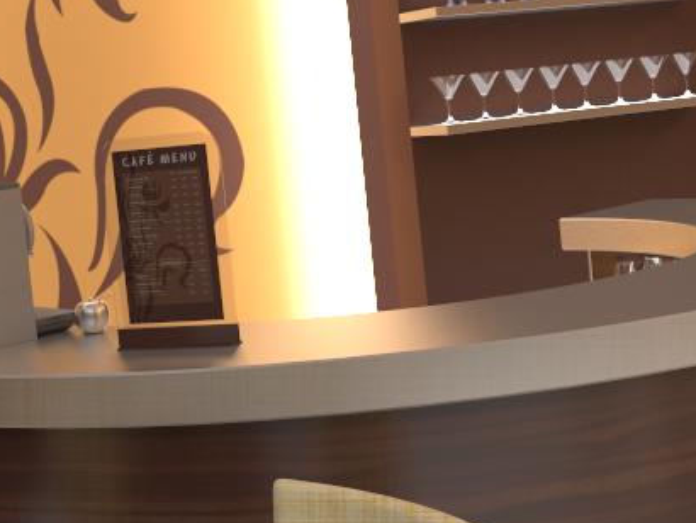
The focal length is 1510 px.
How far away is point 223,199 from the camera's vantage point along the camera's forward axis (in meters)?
2.88

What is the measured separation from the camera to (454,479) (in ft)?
8.94

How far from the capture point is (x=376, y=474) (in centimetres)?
272

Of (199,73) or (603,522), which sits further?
(199,73)

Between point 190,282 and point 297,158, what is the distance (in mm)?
3330

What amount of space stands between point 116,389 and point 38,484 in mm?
302

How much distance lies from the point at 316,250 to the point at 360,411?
3.65 metres

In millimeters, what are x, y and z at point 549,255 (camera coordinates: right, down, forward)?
(782, -26, 5909)

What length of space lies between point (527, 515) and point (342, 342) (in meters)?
0.46

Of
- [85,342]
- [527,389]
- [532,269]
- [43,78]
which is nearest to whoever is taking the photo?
[527,389]

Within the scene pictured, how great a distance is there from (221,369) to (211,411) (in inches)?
3.1

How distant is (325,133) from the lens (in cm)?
630

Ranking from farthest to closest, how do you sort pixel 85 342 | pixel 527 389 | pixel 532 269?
1. pixel 532 269
2. pixel 85 342
3. pixel 527 389

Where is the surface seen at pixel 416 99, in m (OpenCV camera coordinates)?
(0.26, -0.61, 5.60)

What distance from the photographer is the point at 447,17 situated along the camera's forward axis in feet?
18.0

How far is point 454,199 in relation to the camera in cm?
570

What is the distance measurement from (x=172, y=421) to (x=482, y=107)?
328cm

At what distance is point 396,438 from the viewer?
2.71m

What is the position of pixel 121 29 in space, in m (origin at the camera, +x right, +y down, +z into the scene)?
(-0.87, -0.89, 5.70)

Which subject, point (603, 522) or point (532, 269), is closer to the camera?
point (603, 522)

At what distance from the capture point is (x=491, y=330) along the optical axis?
278cm

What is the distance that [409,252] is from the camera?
5722 millimetres
